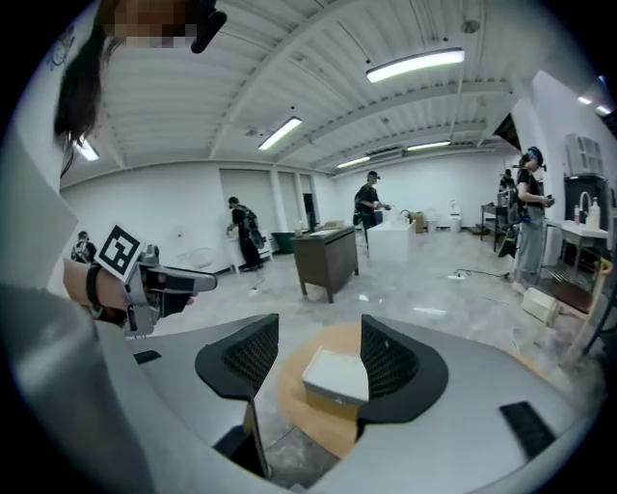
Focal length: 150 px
### Is pixel (433, 270) less than 1 m away from where the picture was taken? Answer yes or no.
No

### For pixel (295, 367) and pixel (382, 168), which is farther from the camera?
Pixel (382, 168)

### I'd like the distance from the camera to pixel (221, 131).
About 1.87 m

### In terms of depth, which comes first from the camera: pixel (213, 162) or pixel (304, 340)?
Pixel (304, 340)

### Tell me the distance between pixel (304, 340) and pixel (213, 162).
About 4.19 m

### Taking depth into account, what's the distance between pixel (433, 270) and pixel (221, 131)?
About 4.12 m

### What is the depth value of pixel (367, 162)?
About 4.66 m

